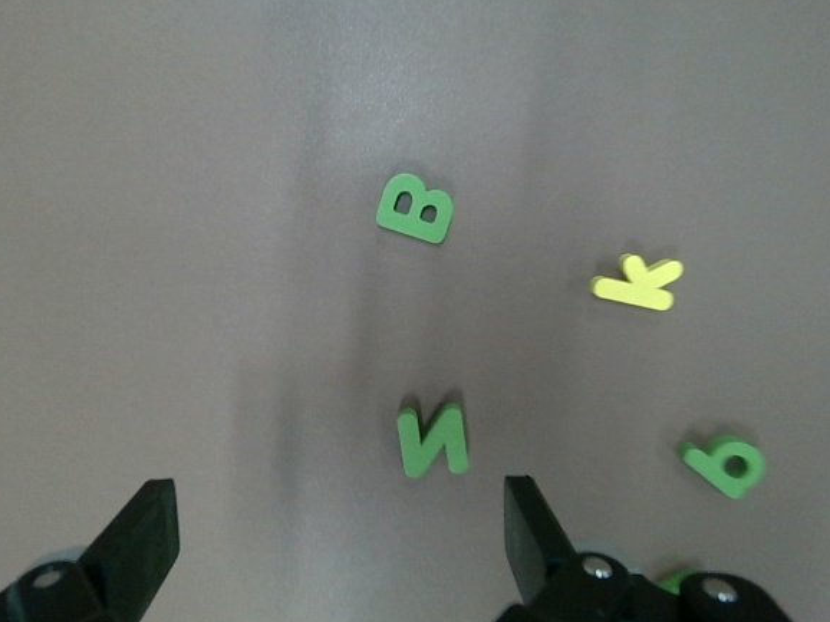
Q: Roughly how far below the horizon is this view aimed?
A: ~78 degrees
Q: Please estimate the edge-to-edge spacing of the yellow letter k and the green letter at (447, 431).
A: ~77 millimeters
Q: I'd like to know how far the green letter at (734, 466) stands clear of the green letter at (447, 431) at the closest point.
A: ~95 millimeters
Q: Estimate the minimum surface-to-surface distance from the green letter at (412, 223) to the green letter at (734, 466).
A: ~142 millimeters
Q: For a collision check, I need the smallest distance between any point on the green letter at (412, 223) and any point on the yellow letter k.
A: ~66 millimeters
